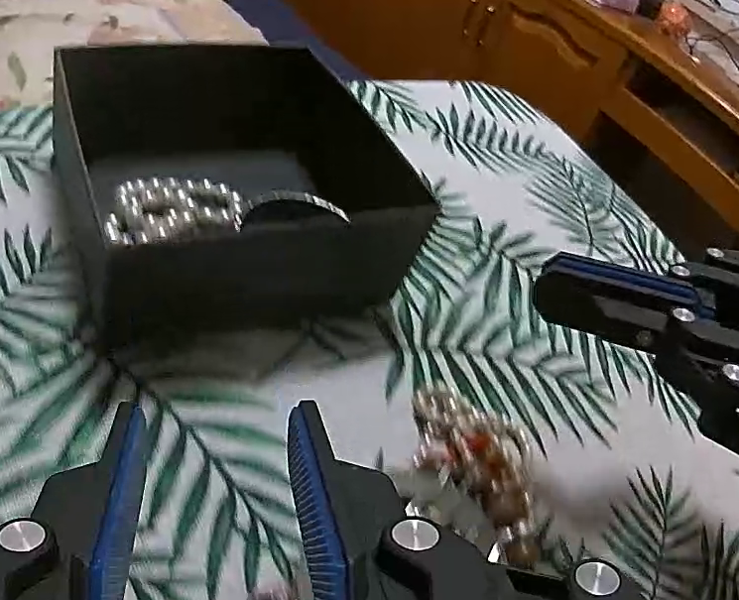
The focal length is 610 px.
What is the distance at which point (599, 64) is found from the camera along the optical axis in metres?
1.184

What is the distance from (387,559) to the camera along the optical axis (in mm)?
92

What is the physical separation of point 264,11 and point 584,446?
118.2 centimetres

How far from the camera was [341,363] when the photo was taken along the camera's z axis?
239mm

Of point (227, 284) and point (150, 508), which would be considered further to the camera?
point (227, 284)

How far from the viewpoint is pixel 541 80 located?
1.299 m

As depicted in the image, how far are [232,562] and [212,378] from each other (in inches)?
2.71

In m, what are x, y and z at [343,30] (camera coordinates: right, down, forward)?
(-0.050, -0.829, 1.766)

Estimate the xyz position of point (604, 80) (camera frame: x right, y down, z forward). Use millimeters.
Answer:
(525, -448, 1186)

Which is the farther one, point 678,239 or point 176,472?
point 678,239

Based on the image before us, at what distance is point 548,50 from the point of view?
1260mm

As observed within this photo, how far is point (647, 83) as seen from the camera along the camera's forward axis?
117.5 cm

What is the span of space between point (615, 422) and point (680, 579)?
83mm

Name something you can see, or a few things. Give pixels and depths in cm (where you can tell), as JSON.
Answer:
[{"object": "black open box", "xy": [241, 189], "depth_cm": 28.5}, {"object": "brownish bead string", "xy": [479, 467]}, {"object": "pearl necklace", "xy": [172, 211]}, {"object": "dark bangle", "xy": [301, 209]}]

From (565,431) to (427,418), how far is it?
2.84 inches

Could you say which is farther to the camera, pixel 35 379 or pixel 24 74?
pixel 24 74

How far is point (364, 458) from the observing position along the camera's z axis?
215 mm

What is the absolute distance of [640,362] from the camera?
31.0cm
